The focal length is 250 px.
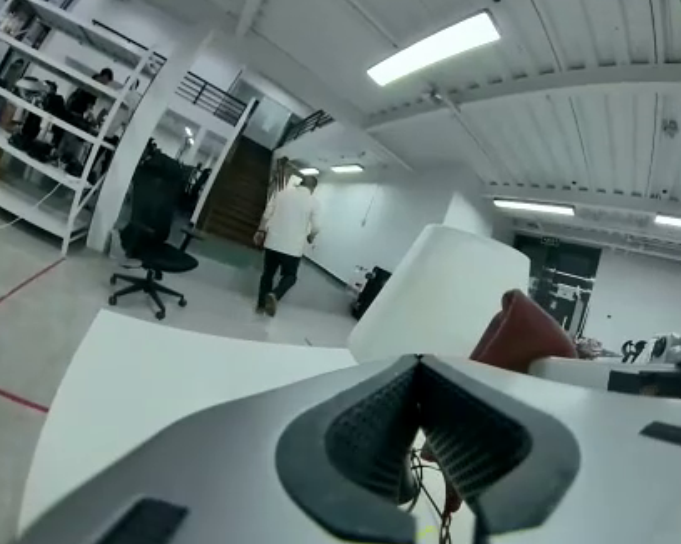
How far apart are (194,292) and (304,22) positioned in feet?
9.85

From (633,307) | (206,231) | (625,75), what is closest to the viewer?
(625,75)

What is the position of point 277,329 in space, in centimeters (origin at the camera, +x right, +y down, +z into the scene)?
(-67.7, 61.7, 279.3)

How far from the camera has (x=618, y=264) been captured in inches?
104.70

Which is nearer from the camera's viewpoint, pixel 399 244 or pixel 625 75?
pixel 625 75

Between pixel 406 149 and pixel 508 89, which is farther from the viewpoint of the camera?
pixel 406 149

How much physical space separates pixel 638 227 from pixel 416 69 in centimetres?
392.3

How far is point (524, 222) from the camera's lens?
12.941 feet

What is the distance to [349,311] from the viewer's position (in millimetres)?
4204

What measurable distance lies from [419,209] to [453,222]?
0.59 m

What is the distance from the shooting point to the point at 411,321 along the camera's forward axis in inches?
9.48

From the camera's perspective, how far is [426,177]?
373.8 centimetres

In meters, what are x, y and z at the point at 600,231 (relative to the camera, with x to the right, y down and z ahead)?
(4.348, -0.563, 2.782)

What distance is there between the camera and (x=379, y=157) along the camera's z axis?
4.38 m

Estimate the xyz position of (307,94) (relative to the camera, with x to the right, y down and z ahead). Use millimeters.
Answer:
(-545, -2267, 2875)

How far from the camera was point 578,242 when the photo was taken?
3.27 metres

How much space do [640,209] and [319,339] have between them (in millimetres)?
4210

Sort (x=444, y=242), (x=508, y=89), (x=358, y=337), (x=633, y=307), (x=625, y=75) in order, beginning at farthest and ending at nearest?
(x=633, y=307), (x=508, y=89), (x=625, y=75), (x=358, y=337), (x=444, y=242)

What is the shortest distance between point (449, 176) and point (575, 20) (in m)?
2.75

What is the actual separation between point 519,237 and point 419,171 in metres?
2.72

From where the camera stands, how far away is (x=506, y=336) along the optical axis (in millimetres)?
151

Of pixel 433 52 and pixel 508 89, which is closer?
pixel 433 52

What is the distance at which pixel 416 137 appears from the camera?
3.16 metres
